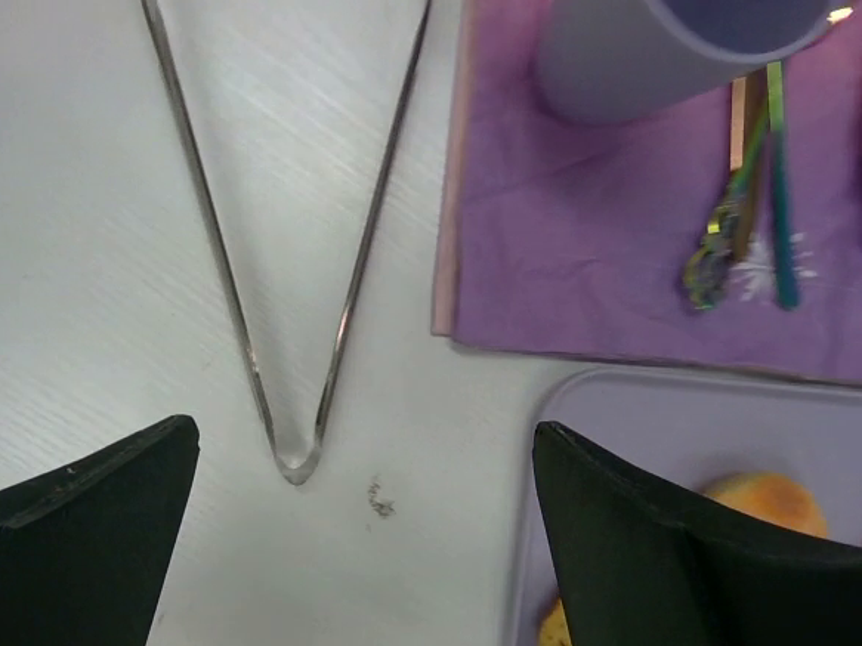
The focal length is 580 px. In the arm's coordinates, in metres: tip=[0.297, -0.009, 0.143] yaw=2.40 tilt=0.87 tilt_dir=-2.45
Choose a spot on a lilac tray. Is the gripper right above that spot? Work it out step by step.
Lilac tray: at (741, 425)
Where the gripper would land: (330, 393)
Gap right in the picture ≈ 0.210 m
Gap up in the picture ≈ -0.018 m
Picture right, in the arm's axes = (cos(yaw), sin(yaw)) = (cos(2.40), sin(2.40)) = (-0.737, 0.675)
Picture up, in the arm's axes = (-sin(yaw), cos(yaw)) = (-0.675, -0.737)
Move = gap right × picture right + gap up × picture up = 0.210 × (-0.737, 0.675) + (-0.018) × (-0.675, -0.737) = (-0.143, 0.155) m
Target = tip + move = (0.297, -0.009) + (-0.143, 0.155) = (0.154, 0.146) m
Distance to move = √((-0.143)² + 0.155²) = 0.211 m
Lined up (within 0.02 m)? 0.211 ≥ 0.02, so no
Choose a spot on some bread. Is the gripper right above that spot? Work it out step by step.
Bread: at (771, 498)
Where the gripper would land: (330, 393)
Gap right in the picture ≈ 0.202 m
Gap up in the picture ≈ -0.048 m
Picture right, in the arm's axes = (cos(yaw), sin(yaw)) = (cos(2.40), sin(2.40)) = (-0.737, 0.675)
Picture up, in the arm's axes = (-sin(yaw), cos(yaw)) = (-0.675, -0.737)
Move = gap right × picture right + gap up × picture up = 0.202 × (-0.737, 0.675) + (-0.048) × (-0.675, -0.737) = (-0.116, 0.172) m
Target = tip + move = (0.297, -0.009) + (-0.116, 0.172) = (0.181, 0.163) m
Distance to move = √((-0.116)² + 0.172²) = 0.207 m
Lined up (within 0.02 m)? 0.207 ≥ 0.02, so no
